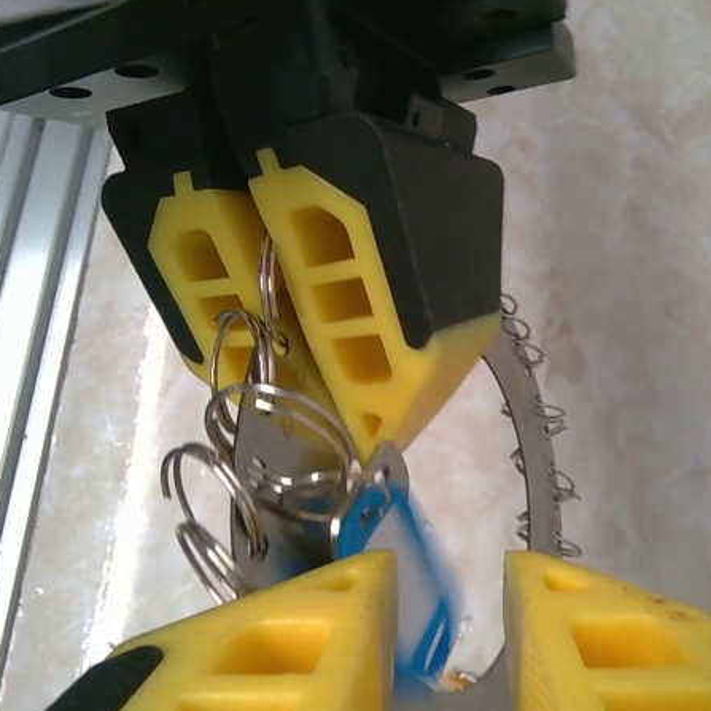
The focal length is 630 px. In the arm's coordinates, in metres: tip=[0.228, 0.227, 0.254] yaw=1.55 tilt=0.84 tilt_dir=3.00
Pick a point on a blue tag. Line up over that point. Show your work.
Blue tag: at (382, 520)
Going straight down, the gripper lands at: (430, 585)
Error right in the picture ≈ -0.010 m
Error up in the picture ≈ 0.011 m
Picture right, in the arm's axes = (cos(yaw), sin(yaw)) = (cos(1.55), sin(1.55)) = (0.021, 1.000)
Picture up, in the arm's axes = (-sin(yaw), cos(yaw)) = (-1.000, 0.021)
Move = error right · picture right + error up · picture up = -0.010 · (0.021, 1.000) + 0.011 · (-1.000, 0.021) = (-0.011, -0.010) m
New position = tip + move = (0.228, 0.227) + (-0.011, -0.010) = (0.217, 0.217) m
Distance to move = √((-0.011)² + (-0.010)²) = 0.015 m
Lined up before the move (within 0.02 m)? 0.015 < 0.02, so yes
